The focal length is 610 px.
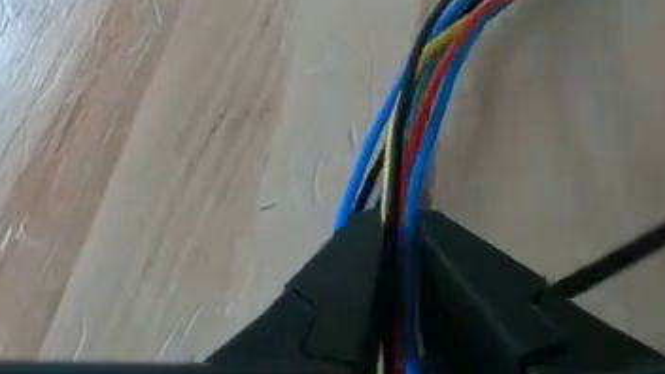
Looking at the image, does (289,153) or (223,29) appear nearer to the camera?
(289,153)

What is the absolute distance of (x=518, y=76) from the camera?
165mm

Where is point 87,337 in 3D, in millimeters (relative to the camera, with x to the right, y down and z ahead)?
(-57, 35, 145)

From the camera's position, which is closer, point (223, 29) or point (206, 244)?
point (206, 244)

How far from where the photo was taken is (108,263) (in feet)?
0.509

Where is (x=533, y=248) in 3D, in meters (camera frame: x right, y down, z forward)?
(0.045, 0.013, 0.138)

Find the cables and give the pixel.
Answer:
(437, 72)

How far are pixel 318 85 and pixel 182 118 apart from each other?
41mm

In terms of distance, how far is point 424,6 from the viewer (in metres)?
0.185

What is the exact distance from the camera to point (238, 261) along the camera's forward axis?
14.9 centimetres

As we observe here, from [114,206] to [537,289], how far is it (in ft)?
0.402

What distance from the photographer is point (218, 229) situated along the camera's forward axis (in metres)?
0.155

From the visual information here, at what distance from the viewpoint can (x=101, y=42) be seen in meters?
0.203

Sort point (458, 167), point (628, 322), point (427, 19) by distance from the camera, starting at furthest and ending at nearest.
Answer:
point (427, 19)
point (458, 167)
point (628, 322)

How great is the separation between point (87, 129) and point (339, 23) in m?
0.083

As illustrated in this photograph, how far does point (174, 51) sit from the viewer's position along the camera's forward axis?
0.194 meters

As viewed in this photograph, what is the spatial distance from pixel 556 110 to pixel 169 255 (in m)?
0.105

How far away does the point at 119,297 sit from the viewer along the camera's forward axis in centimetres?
15.0
